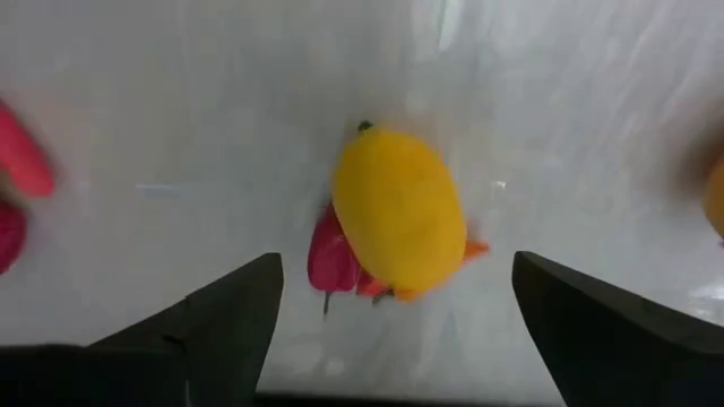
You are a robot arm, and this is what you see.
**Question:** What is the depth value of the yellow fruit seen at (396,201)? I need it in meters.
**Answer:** 0.115 meters, roughly.

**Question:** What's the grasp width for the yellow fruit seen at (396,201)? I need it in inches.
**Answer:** 1.6 inches wide.

